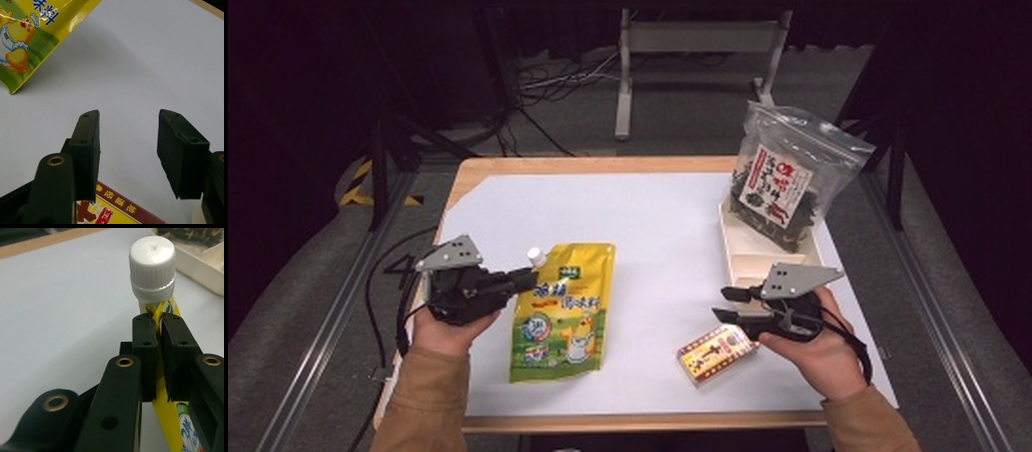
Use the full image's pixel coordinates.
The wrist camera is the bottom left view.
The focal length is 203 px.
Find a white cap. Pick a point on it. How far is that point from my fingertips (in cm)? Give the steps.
Where the fingertips would meet: at (151, 331), depth ≈ 10.8 cm
White cap: at (152, 264), depth ≈ 9.7 cm
Ahead = object depth - fingertip depth = 9.7 - 10.8 = -1.1 cm
Right of the fingertips ≈ 0.0 cm
Down from the fingertips ≈ -3.2 cm
Total distance = √(ahead² + right² + down²) = √((-1.1)² + 0.0² + (-3.2)²) = 3.4 cm
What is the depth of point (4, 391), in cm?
22.4
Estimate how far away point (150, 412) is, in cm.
23.9
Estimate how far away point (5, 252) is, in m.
0.398
